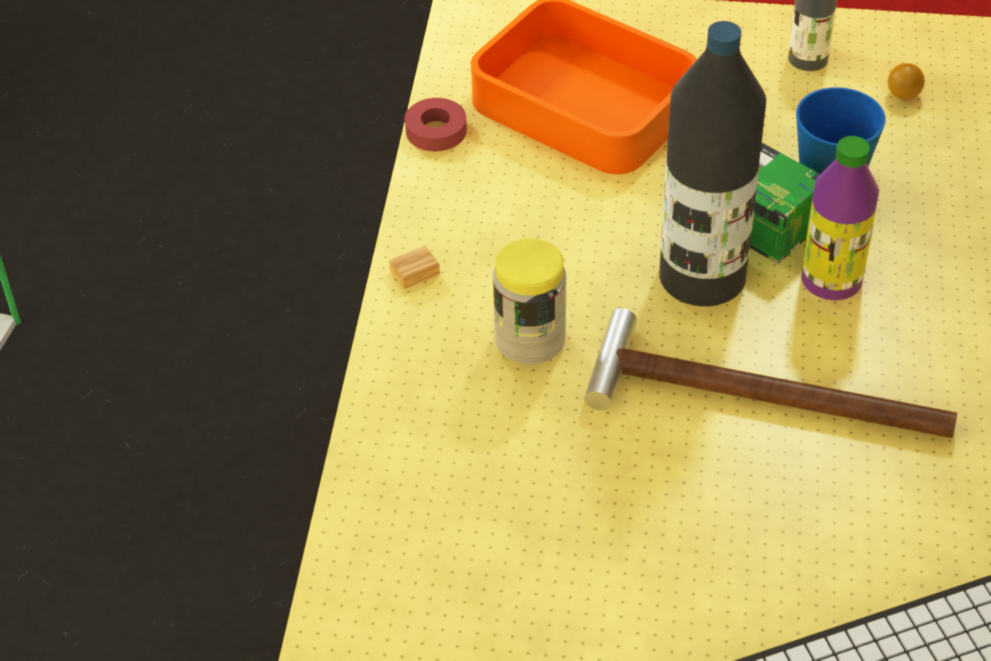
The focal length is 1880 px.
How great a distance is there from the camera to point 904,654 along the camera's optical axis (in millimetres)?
1572

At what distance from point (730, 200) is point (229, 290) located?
4.626 ft

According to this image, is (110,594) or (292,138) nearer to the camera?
(110,594)

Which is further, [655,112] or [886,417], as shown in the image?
[655,112]

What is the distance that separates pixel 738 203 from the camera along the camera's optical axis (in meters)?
1.771

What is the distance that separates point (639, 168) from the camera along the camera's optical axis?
2.004 meters

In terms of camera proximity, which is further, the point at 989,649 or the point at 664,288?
the point at 664,288

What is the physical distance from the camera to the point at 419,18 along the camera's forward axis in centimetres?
347.6

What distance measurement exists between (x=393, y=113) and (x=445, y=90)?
47.76 inches

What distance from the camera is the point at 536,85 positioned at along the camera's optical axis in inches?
82.45

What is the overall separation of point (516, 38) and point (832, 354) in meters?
0.543

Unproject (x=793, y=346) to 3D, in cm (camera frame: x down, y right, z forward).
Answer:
(1.5, 29.0, 182.9)

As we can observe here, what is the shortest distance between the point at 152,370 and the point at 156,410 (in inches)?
3.26

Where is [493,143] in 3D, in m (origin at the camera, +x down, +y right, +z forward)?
(-0.203, -0.002, 2.035)

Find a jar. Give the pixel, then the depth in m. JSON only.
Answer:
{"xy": [529, 301], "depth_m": 1.748}

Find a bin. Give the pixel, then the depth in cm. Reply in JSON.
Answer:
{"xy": [580, 83], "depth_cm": 209.5}

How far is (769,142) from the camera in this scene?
2028 millimetres

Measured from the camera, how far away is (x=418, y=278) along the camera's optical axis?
1.889 meters

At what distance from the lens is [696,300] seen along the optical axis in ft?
6.109
